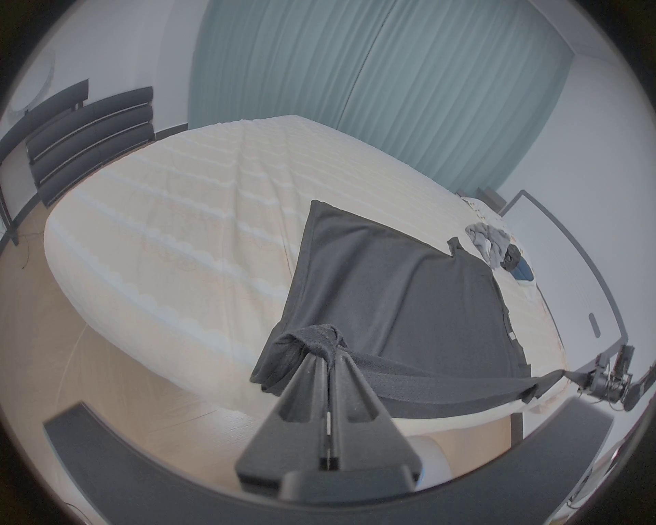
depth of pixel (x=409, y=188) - 26.2 in
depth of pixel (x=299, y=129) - 28.6 in
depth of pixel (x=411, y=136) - 50.7 in
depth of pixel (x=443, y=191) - 40.5 in
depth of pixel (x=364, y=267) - 10.2 in
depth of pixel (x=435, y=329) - 9.2 in
